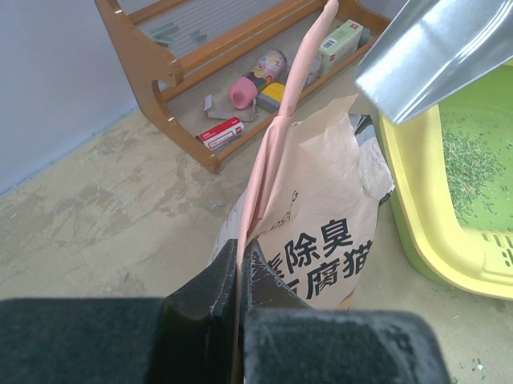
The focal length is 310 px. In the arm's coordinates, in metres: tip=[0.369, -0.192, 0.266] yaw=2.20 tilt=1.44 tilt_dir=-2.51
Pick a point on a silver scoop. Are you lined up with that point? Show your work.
Silver scoop: at (441, 44)
Spot straight below the gripper: (243, 247)
Error right in the image: about 0.137 m
Error up in the image: about 0.146 m
Image right, in the arm's axes = (cos(yaw), sin(yaw)) = (cos(2.20), sin(2.20)) = (-0.589, 0.808)
Image up, in the arm's axes = (-sin(yaw), cos(yaw)) = (-0.808, -0.589)
Move = error right * image right + error up * image up = 0.137 * (-0.589, 0.808) + 0.146 * (-0.808, -0.589) = (-0.199, 0.025) m
New position = tip + move = (0.369, -0.192) + (-0.199, 0.025) = (0.170, -0.167) m
Distance to move = sqrt((-0.199)^2 + 0.025^2) = 0.201 m
Lined up (within 0.02 m)? 0.201 >= 0.02, so no
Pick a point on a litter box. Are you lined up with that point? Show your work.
Litter box: at (457, 239)
Spot straight below the gripper: (243, 247)
Error right in the image: about 0.198 m
Error up in the image: about 0.072 m
Image right, in the arm's axes = (cos(yaw), sin(yaw)) = (cos(2.20), sin(2.20)) = (-0.589, 0.808)
Image up, in the arm's axes = (-sin(yaw), cos(yaw)) = (-0.808, -0.589)
Move = error right * image right + error up * image up = 0.198 * (-0.589, 0.808) + 0.072 * (-0.808, -0.589) = (-0.175, 0.118) m
New position = tip + move = (0.369, -0.192) + (-0.175, 0.118) = (0.194, -0.074) m
Distance to move = sqrt((-0.175)^2 + 0.118^2) = 0.211 m
Lined up (within 0.02 m)? 0.211 >= 0.02, so no
